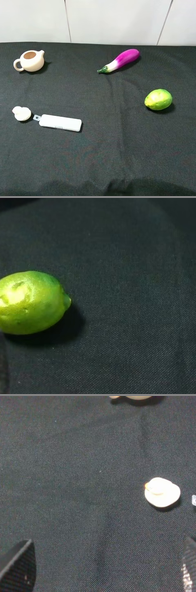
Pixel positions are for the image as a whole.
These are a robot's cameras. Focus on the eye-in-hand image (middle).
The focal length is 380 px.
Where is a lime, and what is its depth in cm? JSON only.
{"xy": [26, 302], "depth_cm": 37.8}
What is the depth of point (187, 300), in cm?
47.2
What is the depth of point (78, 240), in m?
0.520
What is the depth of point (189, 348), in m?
0.426
